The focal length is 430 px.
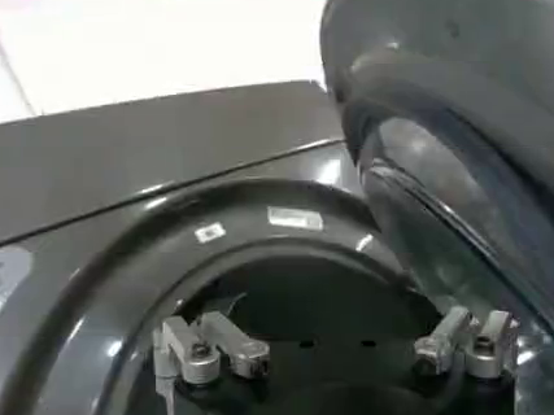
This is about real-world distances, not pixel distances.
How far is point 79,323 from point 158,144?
22.7 cm

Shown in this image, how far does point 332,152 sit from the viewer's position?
636 millimetres

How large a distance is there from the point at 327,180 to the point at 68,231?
324 mm

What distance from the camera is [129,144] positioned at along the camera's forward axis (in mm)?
504

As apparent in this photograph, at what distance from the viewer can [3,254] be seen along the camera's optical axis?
1.260 ft

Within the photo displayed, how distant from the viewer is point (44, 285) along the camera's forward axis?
0.38 m

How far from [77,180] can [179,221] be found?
4.39 inches

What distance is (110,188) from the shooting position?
460mm

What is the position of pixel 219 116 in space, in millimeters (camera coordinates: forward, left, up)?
(593, 77, 125)

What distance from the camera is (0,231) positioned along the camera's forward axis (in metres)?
0.40

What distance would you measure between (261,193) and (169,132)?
0.496ft

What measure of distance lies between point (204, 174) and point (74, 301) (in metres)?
0.20

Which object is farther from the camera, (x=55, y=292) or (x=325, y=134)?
(x=325, y=134)

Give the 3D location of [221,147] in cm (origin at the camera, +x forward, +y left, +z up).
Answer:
(55.7, 7.0, 7.7)

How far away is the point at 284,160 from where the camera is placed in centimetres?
59.0

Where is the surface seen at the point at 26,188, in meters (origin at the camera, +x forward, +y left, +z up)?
(0.427, 0.237, 0.018)

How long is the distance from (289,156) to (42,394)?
1.270ft

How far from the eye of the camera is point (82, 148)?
478 millimetres

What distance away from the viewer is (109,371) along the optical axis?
1.166 feet

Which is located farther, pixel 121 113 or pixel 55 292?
pixel 121 113
